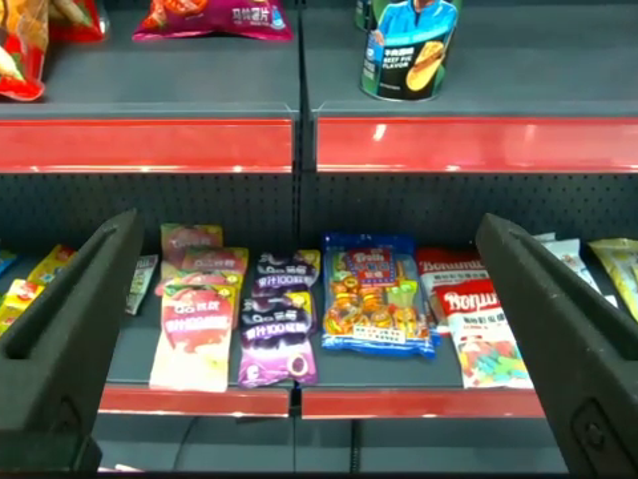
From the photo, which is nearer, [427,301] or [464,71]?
[464,71]

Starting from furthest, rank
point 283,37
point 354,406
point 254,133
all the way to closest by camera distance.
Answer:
point 354,406 > point 283,37 > point 254,133

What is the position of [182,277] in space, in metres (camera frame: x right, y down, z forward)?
(-0.224, 0.063, 0.692)

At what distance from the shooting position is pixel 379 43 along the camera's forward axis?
1.081 feet

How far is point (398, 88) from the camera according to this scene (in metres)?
0.341

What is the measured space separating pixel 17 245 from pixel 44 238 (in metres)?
0.060

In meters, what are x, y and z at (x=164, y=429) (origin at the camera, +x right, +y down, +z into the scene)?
(-0.340, 0.417, 0.914)

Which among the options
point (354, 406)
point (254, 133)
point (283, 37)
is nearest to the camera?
point (254, 133)

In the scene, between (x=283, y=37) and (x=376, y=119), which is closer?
(x=376, y=119)

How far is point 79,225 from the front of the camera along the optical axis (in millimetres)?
742

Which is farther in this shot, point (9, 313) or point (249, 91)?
point (9, 313)

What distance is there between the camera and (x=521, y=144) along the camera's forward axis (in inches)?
13.16

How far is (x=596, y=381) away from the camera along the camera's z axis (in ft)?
0.277

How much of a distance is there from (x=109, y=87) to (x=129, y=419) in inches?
32.10

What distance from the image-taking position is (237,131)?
1.047 ft

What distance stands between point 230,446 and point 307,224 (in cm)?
51.9

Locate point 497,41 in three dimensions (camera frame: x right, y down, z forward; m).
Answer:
(0.178, -0.198, 0.456)

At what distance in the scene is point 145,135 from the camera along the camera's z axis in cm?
31.7

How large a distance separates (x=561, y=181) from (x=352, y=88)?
0.540m

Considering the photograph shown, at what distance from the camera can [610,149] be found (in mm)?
341

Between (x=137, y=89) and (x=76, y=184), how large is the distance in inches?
16.68

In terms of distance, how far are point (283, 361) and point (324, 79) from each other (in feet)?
1.285

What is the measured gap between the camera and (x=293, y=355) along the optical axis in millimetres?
615
